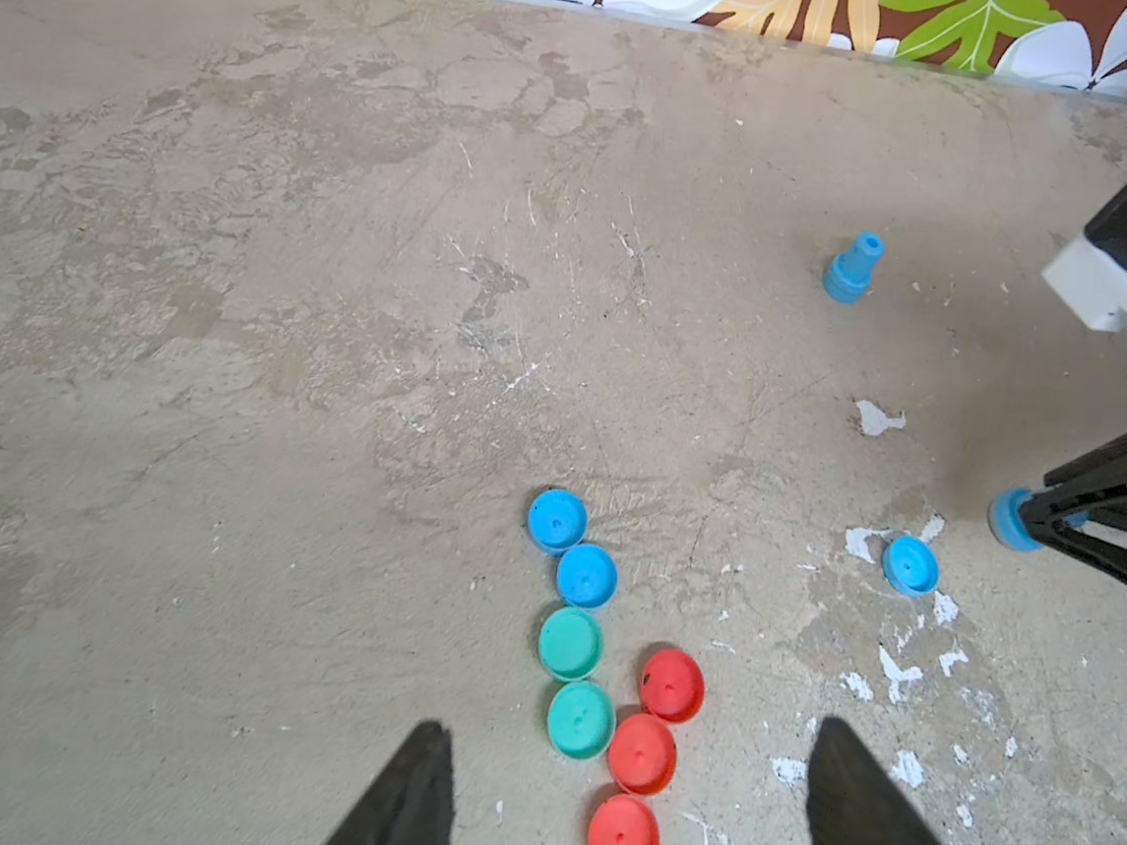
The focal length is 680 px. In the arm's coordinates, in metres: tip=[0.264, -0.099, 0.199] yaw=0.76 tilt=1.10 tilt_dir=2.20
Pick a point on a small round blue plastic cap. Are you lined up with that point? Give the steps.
Small round blue plastic cap: pixel (588, 575)
Spot straight below the gripper: (508, 836)
Gap right in the picture ~ 0.025 m
Gap up in the picture ~ 0.089 m
Picture right, in the arm's axes = (cos(yaw), sin(yaw)) = (cos(0.76), sin(0.76)) = (0.725, 0.689)
Picture up, in the arm's axes = (-sin(yaw), cos(yaw)) = (-0.689, 0.725)
Move = gap right * picture right + gap up * picture up = 0.025 * (0.725, 0.689) + 0.089 * (-0.689, 0.725) = (-0.043, 0.082) m
Goal = tip + move = (0.264, -0.099) + (-0.043, 0.082) = (0.221, -0.017) m
Length of the move = sqrt((-0.043)**2 + 0.082**2) = 0.093 m
Lined up (within 0.02 m)? 0.093 >= 0.02, so no
